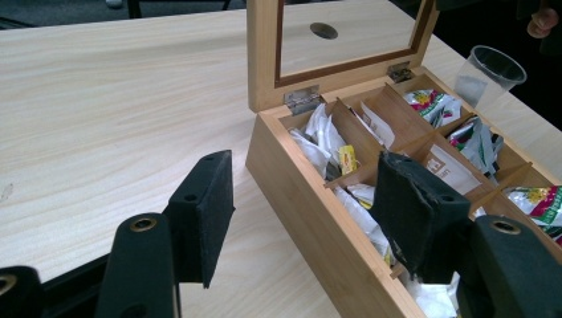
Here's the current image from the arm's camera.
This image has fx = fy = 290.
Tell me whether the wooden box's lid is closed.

No, the lid is open.

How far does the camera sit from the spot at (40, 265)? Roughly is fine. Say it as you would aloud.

Twenty centimetres.

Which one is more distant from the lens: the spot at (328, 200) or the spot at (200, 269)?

The spot at (328, 200).

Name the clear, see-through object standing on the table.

A plastic cup

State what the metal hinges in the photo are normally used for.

They join a lid to a box so that it can swing open and shut.

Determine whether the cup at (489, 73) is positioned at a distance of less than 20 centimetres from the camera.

No.

